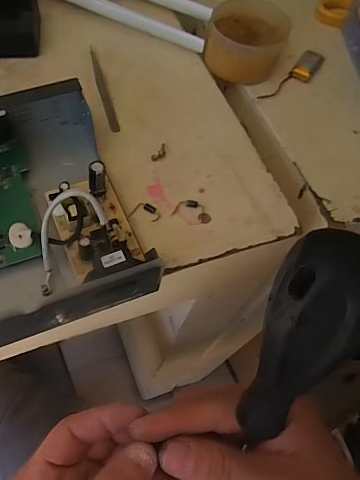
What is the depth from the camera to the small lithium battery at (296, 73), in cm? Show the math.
Opposite edges: (263, 99), (314, 51)
Physical span across the view ~ 6.8 cm
Apparent span = sqrt((314 - 263)**2 + (99 - 51)**2) = 70 px
Focal length ~ 390 px
Depth = focal length * physical span / apparent span = 390 * 6.8 / 70 = 37.9 cm
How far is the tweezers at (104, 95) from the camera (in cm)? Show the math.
Opposite edges: (89, 47), (116, 132)
Physical span across the view ~ 8.3 cm
Apparent span = sqrt((116 - 89)**2 + (132 - 47)**2) = 89 px
Depth = focal length * physical span / apparent span = 390 * 8.3 / 89 = 36.4 cm
